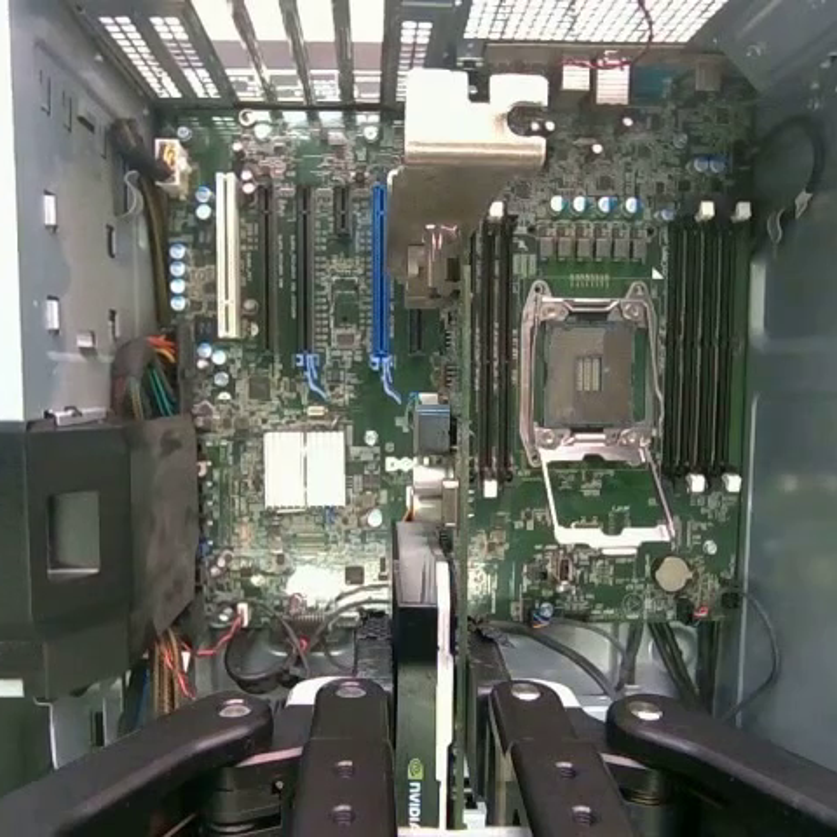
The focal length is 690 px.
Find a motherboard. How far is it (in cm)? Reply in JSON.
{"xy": [333, 393], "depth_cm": 37.9}
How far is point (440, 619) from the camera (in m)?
0.13
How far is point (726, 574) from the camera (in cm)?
39.7
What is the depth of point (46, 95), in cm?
25.0
